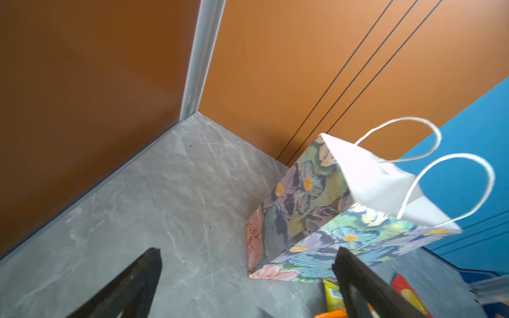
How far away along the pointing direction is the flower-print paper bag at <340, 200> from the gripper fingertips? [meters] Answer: 0.094 m.
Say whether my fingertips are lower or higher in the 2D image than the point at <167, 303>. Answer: Higher.
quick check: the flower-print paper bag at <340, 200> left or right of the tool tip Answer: Right.
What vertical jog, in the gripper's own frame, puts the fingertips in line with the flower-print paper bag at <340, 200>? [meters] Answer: Down: 0.042 m.
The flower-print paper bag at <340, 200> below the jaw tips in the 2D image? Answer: No.
